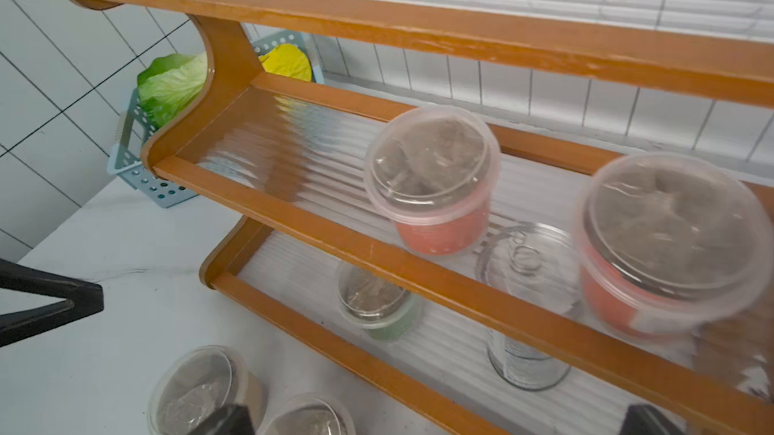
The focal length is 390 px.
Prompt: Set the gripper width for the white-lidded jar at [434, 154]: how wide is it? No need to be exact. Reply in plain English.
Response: 3 inches wide.

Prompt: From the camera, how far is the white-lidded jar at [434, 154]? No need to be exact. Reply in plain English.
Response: It's 9 inches away.

